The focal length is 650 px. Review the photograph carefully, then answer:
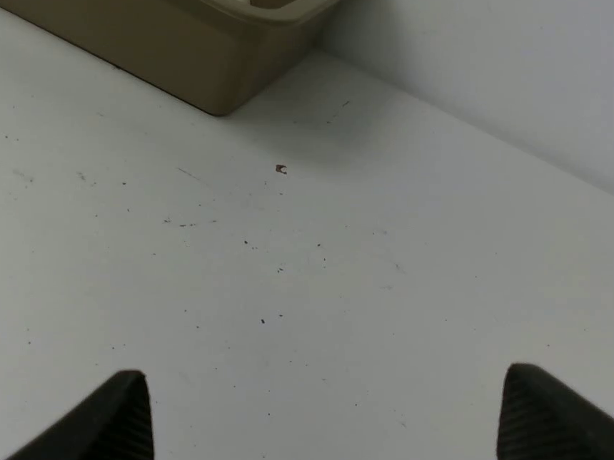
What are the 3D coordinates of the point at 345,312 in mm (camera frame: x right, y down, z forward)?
(21, 44, 344)

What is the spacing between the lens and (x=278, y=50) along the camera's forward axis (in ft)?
1.51

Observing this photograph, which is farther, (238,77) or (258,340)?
(238,77)

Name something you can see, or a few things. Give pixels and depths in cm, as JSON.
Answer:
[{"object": "bin", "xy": [158, 28], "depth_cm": 41.4}]

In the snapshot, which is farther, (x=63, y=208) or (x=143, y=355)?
(x=63, y=208)

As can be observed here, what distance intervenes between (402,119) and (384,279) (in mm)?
212

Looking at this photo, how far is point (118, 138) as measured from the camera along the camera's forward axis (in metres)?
0.40

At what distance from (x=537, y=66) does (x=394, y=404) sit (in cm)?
35.8

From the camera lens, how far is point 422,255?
1.331ft

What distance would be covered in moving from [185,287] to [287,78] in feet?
0.88

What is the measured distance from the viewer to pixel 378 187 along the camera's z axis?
0.45m

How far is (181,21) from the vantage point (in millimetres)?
400

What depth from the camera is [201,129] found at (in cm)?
43.6

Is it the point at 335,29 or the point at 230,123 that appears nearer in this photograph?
the point at 230,123

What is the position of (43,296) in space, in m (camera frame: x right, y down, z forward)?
(-0.118, 0.030, 0.290)

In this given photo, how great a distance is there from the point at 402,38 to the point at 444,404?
362 mm

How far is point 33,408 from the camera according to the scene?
0.815 feet

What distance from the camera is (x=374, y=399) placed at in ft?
1.00
